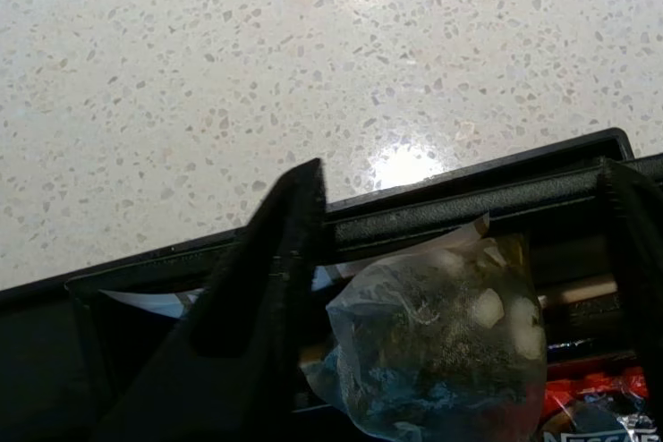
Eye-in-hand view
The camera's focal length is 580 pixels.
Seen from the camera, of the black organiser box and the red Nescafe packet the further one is the red Nescafe packet.
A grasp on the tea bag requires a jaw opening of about 4.7 centimeters.
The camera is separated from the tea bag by 11.4 centimeters.
